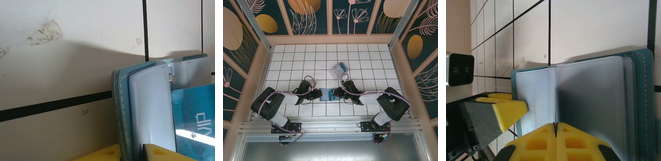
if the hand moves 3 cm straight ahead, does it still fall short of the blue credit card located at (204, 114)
Yep
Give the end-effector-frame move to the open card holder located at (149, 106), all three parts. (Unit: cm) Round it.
Right 1 cm, up 2 cm, forward 2 cm
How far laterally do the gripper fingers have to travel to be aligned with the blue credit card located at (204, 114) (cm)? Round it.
Right 6 cm
